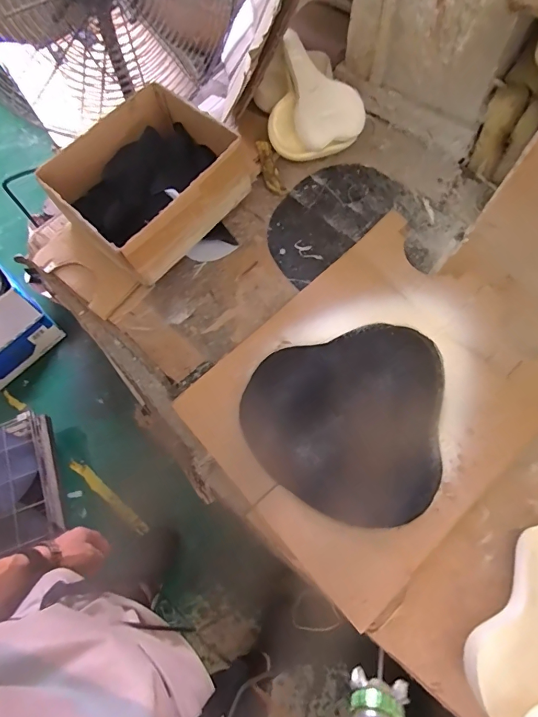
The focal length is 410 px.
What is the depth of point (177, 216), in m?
0.767
